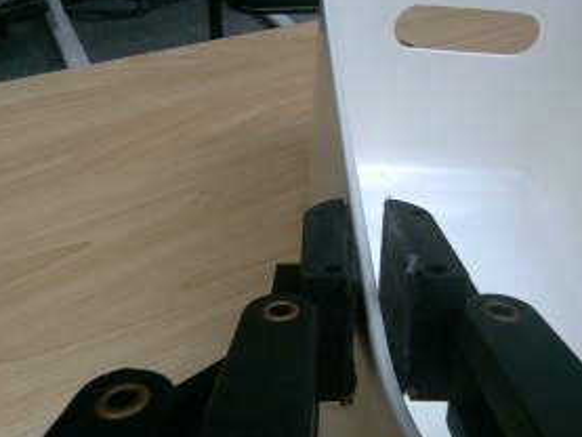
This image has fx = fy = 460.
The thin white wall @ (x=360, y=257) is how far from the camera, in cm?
8.7

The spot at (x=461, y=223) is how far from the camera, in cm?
27.6

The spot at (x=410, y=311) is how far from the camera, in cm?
7.7

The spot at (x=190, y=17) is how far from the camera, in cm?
180.5

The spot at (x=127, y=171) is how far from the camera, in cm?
31.0

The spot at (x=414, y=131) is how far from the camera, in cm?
29.2

